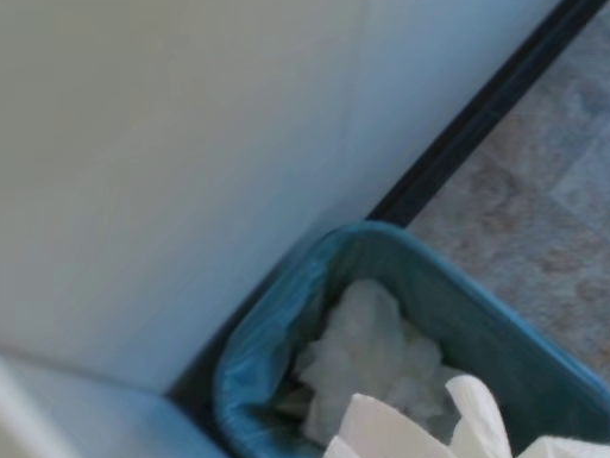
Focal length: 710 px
I'd like to know the distance between the point at [99, 177] and the point at [564, 83].
A. 1519 mm
B. 1033 mm
-> B.
How do the point at [99, 177] and the point at [467, 44] compare, which is closer to the camera?
A. the point at [467, 44]
B. the point at [99, 177]
-> B.
How far back from the lens is the point at [274, 359]?
A. 757 mm
B. 489 mm
-> A.
Report the depth value at the point at [209, 43].
A. 221 mm
B. 325 mm
-> B.
Estimate the camera's range to the point at [564, 83].
A. 2534 mm
B. 1194 mm
C. 1739 mm
-> B.
Quick one: depth of the point at [592, 100]?
A. 2441 mm
B. 5037 mm
C. 1183 mm
-> C.
